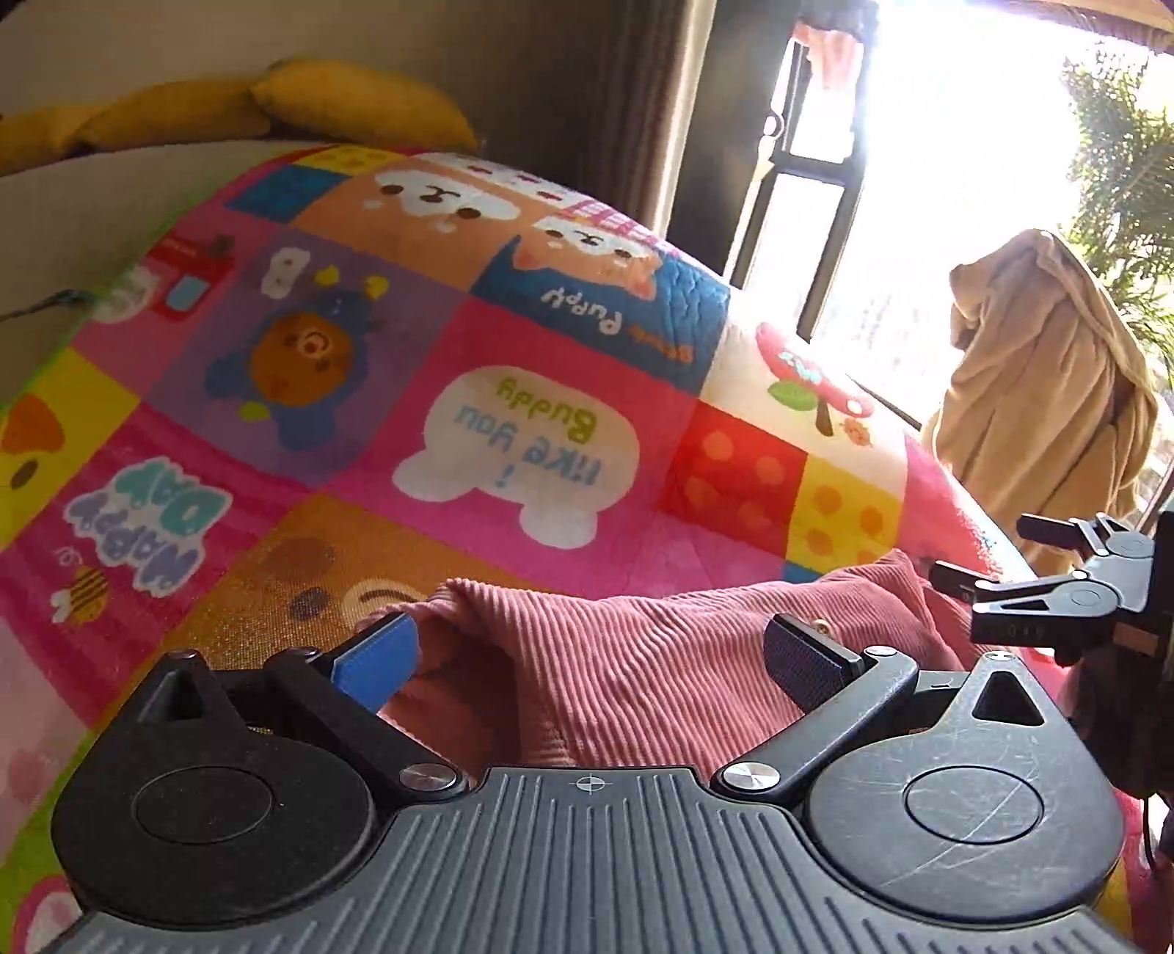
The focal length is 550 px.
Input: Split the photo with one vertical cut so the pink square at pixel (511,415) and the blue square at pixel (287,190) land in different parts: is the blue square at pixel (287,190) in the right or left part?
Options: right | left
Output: left
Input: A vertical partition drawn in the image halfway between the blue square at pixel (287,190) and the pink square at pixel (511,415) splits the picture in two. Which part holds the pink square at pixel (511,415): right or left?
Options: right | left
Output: right
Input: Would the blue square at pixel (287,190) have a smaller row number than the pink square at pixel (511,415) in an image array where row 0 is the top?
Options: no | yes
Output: yes
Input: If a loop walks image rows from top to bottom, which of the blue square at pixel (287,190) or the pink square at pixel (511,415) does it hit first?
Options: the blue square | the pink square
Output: the blue square
